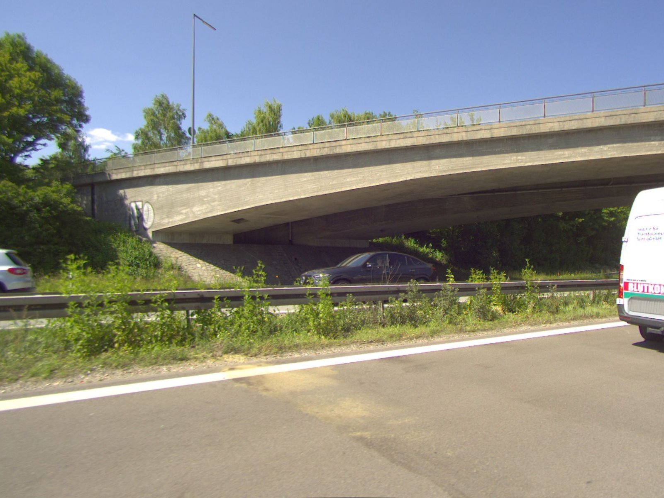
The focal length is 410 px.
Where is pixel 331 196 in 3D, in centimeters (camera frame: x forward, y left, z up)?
(2591, -2, 316)

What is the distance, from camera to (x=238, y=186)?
26.9 metres

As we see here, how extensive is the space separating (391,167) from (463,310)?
1460 cm

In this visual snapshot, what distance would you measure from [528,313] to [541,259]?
40.1 metres

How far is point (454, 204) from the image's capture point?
30809mm

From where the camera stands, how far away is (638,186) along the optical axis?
86.5 feet

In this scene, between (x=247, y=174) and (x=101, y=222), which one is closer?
(x=247, y=174)

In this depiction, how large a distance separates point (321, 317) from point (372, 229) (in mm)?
27795

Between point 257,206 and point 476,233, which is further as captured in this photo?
point 476,233

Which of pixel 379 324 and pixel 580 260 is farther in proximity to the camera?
pixel 580 260

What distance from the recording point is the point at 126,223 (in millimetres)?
30837

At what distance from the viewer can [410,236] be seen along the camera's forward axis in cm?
4128

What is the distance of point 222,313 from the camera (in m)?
6.99

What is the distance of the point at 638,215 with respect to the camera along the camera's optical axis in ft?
16.8

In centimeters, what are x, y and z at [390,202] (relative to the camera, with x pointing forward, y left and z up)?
(3273, -473, 358)

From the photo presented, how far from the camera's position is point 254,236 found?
37358 millimetres

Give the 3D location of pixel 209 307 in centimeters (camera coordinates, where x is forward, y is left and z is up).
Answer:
(672, 196, -91)

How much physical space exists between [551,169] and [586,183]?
26.4ft

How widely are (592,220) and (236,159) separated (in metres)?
42.6

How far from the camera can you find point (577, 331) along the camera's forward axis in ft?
24.7

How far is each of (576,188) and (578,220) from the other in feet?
75.9

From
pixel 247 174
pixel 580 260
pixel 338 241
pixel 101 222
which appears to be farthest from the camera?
pixel 580 260

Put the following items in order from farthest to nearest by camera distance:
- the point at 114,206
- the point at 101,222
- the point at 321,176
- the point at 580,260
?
1. the point at 580,260
2. the point at 114,206
3. the point at 101,222
4. the point at 321,176
